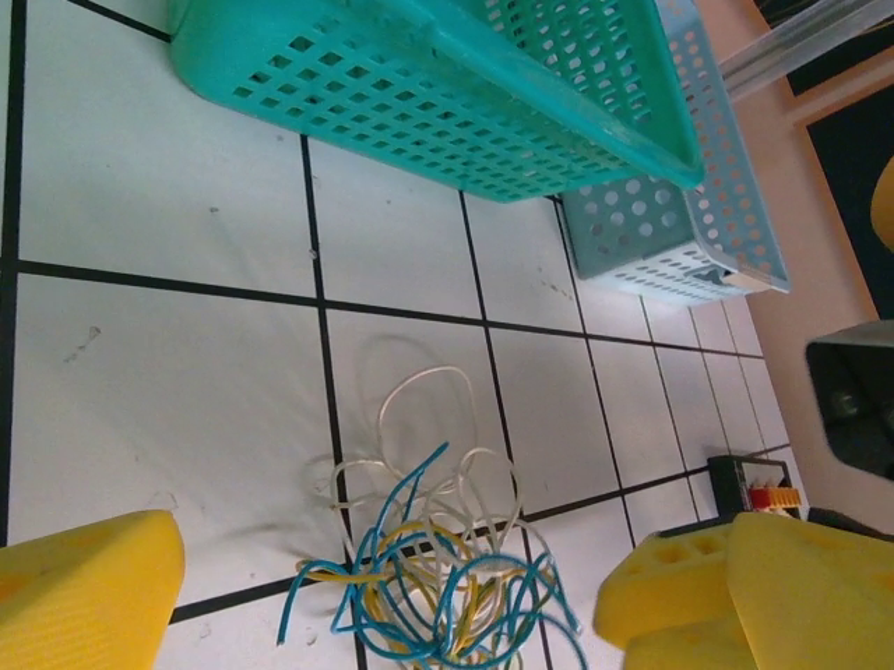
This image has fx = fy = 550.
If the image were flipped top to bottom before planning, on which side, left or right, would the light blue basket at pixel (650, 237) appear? Right.
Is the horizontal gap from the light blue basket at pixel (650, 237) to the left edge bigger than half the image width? Yes.
